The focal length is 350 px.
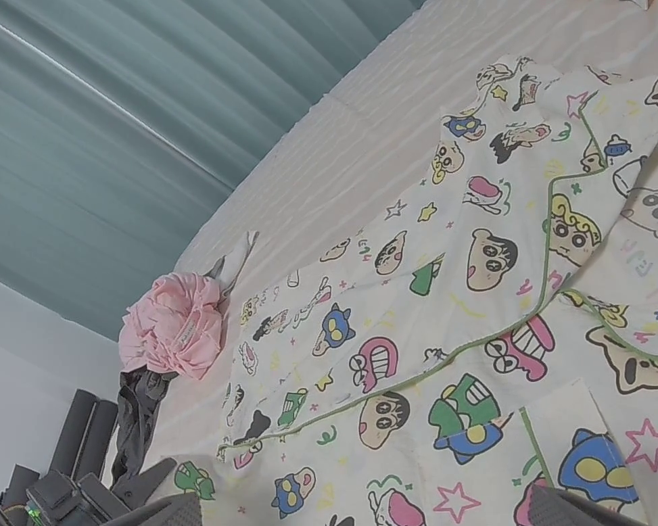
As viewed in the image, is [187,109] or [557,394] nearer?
[557,394]

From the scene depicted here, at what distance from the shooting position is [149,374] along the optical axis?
2.376 ft

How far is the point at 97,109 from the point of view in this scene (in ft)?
4.700

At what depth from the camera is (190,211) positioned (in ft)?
5.818

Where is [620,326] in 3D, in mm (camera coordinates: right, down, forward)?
(151, 28, 144)

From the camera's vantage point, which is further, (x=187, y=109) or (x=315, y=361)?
(x=187, y=109)

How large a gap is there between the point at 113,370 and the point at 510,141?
2862 millimetres

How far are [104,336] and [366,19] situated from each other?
265.0 centimetres

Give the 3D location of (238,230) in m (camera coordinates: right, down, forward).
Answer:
(-0.250, -0.092, 0.968)

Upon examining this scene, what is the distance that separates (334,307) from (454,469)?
19.6 cm

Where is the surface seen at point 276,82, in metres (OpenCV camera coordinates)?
(-0.224, -0.764, 1.429)

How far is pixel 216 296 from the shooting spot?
26.68 inches

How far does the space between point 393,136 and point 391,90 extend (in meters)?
0.203

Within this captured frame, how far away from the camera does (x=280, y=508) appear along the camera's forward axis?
256 mm

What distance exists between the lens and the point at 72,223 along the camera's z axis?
1.774 metres

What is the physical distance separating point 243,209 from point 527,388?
40.78 inches

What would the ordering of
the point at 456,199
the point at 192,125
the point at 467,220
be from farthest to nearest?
the point at 192,125
the point at 456,199
the point at 467,220

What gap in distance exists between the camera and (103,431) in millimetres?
1994

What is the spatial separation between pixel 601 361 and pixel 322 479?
0.713ft

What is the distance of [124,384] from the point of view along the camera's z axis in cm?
69.2

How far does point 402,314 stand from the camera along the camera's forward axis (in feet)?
0.906

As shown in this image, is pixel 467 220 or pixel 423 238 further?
pixel 423 238

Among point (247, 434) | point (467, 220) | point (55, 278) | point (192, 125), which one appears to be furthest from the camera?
point (55, 278)
